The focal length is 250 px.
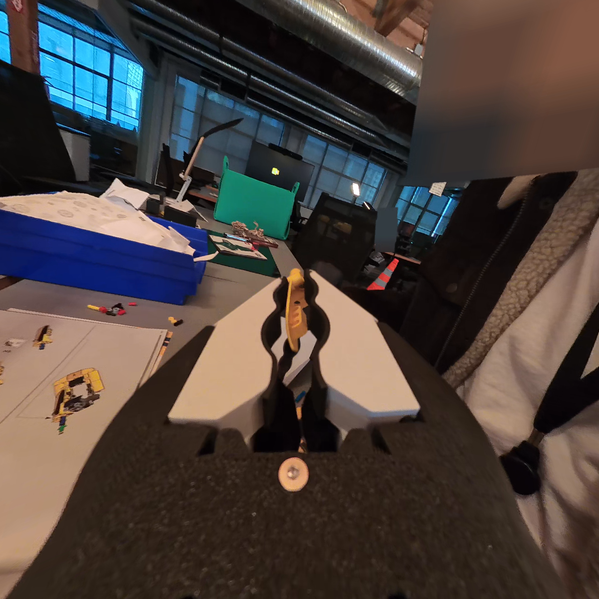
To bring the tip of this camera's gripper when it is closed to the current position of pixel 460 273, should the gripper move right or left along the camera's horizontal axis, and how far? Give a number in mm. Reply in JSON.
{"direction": "right", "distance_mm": 191}

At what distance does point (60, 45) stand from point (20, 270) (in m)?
7.03

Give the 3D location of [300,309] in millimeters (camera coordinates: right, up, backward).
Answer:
(0, -5, -140)

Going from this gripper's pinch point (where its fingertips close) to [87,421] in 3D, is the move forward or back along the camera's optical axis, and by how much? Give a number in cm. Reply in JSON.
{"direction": "forward", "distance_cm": 7.3}

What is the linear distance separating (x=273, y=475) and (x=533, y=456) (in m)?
0.29

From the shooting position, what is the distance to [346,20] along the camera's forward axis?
2692 millimetres

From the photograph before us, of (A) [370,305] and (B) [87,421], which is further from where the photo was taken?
(A) [370,305]

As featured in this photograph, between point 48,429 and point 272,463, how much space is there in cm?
26.7

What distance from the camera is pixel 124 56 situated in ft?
15.81

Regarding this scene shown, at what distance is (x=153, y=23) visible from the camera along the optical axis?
4350mm

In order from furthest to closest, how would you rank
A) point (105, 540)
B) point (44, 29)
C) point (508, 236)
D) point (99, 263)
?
point (44, 29) → point (99, 263) → point (508, 236) → point (105, 540)

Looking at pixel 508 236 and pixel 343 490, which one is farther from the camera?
pixel 508 236

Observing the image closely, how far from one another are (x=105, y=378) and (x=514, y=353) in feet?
1.36

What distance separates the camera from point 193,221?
955 mm

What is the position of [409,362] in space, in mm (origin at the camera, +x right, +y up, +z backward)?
(35, -20, -79)

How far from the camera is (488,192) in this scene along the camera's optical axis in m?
0.28

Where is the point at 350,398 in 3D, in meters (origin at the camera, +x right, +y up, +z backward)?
(0.014, -0.027, -0.068)

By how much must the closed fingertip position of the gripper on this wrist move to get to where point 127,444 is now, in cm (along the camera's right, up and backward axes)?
(-4.0, -4.8, 9.5)

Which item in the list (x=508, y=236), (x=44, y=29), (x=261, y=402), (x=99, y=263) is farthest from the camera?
(x=44, y=29)

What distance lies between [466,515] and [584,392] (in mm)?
247

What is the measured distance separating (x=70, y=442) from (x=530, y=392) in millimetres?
397

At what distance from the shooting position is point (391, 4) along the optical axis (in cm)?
292.7

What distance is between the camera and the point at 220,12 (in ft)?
12.36

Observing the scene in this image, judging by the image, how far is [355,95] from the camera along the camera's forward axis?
460.8 centimetres

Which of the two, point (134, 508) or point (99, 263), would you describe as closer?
point (134, 508)

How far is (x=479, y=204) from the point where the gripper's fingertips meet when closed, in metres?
0.26

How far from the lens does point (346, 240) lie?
131.6 centimetres
